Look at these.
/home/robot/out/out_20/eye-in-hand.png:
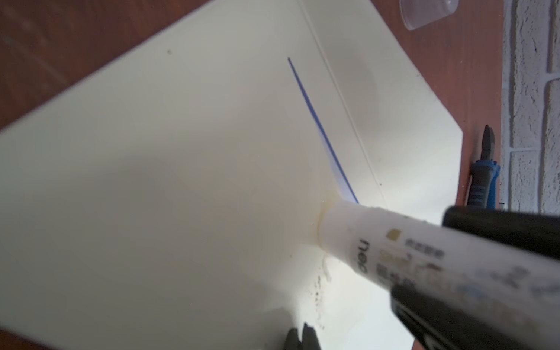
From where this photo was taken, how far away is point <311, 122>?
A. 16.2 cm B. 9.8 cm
B. 9.8 cm
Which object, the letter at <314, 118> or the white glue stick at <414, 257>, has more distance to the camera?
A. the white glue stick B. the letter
B. the letter
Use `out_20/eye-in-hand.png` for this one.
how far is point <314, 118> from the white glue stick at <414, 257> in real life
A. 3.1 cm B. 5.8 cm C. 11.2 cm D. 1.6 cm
B. 5.8 cm
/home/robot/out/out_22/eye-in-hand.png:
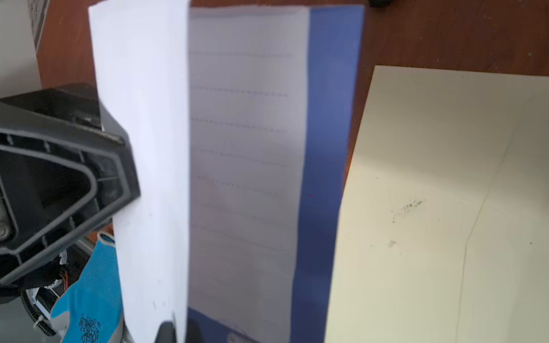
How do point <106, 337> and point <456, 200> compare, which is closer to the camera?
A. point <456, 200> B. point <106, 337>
A. point <456, 200>
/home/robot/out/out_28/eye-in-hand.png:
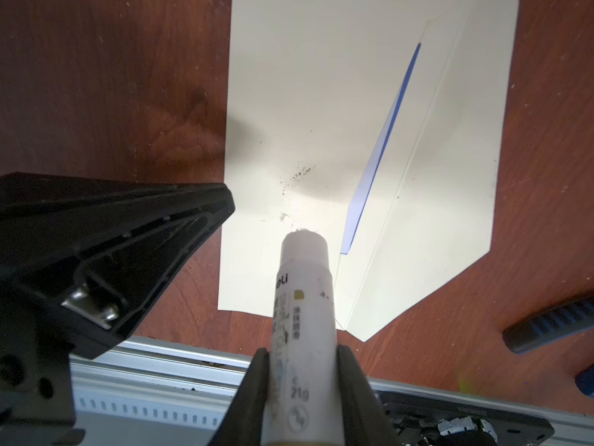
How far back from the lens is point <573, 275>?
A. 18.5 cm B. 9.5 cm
A. 18.5 cm
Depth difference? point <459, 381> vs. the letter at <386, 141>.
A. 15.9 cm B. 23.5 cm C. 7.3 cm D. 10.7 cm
D. 10.7 cm
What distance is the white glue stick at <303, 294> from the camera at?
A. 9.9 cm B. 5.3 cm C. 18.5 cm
A. 9.9 cm
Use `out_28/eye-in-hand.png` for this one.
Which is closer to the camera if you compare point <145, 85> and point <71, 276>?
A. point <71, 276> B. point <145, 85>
A. point <71, 276>
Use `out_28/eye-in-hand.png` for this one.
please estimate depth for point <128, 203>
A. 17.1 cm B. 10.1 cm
B. 10.1 cm
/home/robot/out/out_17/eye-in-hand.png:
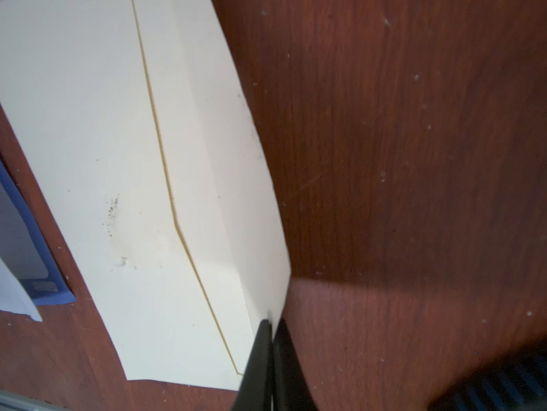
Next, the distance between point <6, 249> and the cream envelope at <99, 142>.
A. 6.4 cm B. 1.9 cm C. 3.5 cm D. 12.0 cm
D. 12.0 cm
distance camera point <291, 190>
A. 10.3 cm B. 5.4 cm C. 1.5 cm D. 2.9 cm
A. 10.3 cm
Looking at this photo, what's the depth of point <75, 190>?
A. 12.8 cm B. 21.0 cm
A. 12.8 cm
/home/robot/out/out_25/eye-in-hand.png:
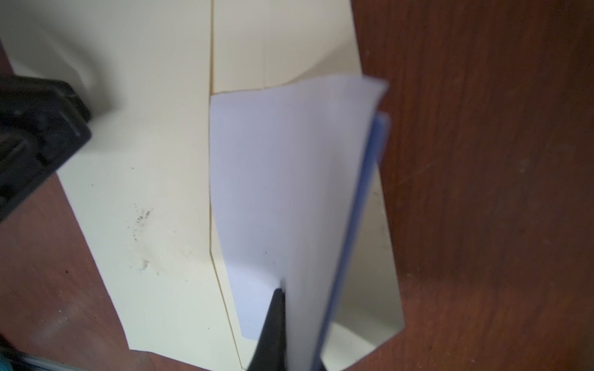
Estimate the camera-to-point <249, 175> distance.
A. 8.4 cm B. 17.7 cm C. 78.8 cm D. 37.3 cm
A. 8.4 cm
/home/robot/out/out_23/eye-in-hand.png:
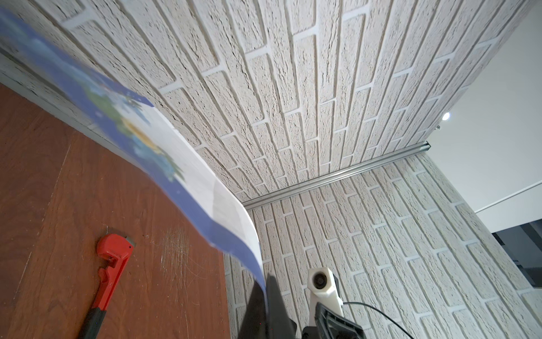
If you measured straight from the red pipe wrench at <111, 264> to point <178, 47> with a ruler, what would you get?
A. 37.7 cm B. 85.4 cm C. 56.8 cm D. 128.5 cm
A. 37.7 cm
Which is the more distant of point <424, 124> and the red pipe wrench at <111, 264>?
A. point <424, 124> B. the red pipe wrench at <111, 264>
A. point <424, 124>
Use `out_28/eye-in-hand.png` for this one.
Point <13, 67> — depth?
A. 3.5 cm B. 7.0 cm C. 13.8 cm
C. 13.8 cm
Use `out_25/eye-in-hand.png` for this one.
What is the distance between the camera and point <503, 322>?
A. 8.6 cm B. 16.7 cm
A. 8.6 cm
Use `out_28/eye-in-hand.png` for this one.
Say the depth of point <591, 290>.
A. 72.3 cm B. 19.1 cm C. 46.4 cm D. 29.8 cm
B. 19.1 cm
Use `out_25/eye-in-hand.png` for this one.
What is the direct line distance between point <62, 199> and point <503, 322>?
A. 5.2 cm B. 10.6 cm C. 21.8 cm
C. 21.8 cm
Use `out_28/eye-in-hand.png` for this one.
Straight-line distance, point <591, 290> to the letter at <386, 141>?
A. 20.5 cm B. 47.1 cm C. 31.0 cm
A. 20.5 cm
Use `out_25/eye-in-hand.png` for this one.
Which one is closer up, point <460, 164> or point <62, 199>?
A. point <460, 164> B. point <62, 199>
A. point <460, 164>
